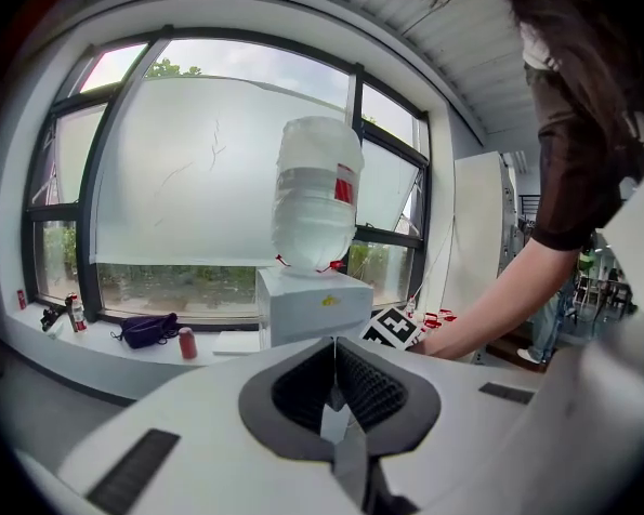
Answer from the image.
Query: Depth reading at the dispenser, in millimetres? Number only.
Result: 377
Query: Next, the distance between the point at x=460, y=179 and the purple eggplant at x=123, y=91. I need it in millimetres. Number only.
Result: Not in the image
